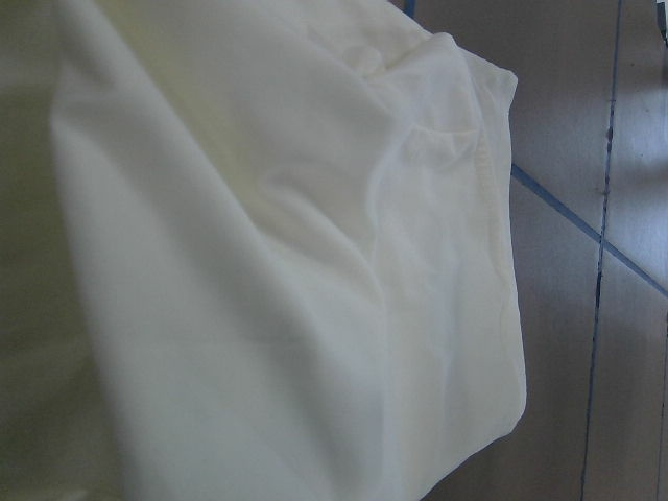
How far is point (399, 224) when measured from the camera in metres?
0.263

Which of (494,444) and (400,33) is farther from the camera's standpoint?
(494,444)

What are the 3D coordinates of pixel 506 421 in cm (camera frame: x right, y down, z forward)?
(12.5, 12.2, 35.3)

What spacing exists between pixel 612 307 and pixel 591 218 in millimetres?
132

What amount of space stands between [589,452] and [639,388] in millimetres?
226

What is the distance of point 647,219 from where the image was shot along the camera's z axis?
71.0 cm

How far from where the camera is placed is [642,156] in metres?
0.681

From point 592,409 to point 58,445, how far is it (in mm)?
537

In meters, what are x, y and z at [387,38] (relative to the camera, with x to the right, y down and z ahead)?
(0.028, -0.113, 0.255)

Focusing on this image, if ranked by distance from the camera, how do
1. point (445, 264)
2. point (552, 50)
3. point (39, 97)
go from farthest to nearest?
1. point (552, 50)
2. point (445, 264)
3. point (39, 97)

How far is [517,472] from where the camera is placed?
0.386 metres

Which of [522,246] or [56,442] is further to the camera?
[522,246]

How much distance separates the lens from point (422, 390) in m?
0.279

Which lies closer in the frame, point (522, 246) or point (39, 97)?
point (39, 97)

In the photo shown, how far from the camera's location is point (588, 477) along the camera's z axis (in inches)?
20.35

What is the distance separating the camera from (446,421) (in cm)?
29.9

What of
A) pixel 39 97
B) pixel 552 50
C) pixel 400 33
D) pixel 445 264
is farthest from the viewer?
pixel 552 50

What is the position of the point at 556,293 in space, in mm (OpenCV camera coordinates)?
(205, 37, 447)

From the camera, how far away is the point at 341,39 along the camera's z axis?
232 mm

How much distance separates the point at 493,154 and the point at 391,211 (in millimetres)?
124

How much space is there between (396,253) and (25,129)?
17.4 centimetres

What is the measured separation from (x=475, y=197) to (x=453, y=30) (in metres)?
0.108

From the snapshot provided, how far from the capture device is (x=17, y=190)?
138mm
